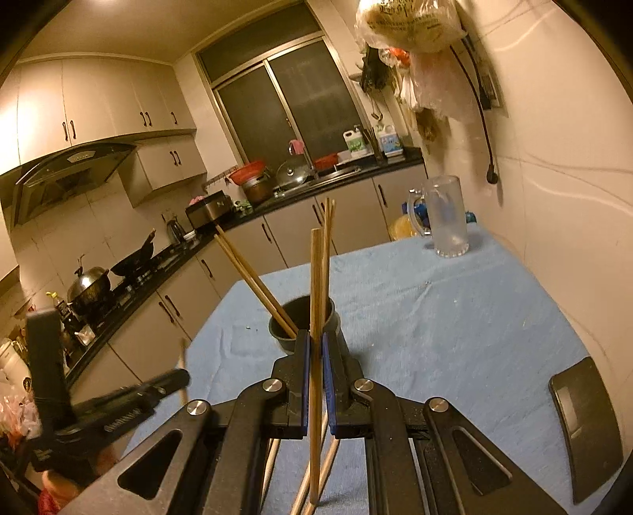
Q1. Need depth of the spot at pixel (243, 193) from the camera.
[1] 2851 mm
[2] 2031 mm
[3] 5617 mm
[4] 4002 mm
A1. [2]

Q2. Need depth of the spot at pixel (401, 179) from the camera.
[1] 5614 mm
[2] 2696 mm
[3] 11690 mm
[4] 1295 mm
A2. [4]

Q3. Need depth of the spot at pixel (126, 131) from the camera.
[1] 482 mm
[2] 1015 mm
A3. [2]

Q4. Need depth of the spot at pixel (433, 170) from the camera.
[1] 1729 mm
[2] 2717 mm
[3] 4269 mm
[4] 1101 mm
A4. [4]

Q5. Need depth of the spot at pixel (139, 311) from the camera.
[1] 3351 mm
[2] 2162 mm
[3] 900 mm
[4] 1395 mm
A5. [3]

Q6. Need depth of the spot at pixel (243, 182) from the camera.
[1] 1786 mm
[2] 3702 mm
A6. [1]

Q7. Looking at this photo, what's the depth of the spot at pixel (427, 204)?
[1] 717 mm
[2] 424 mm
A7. [2]

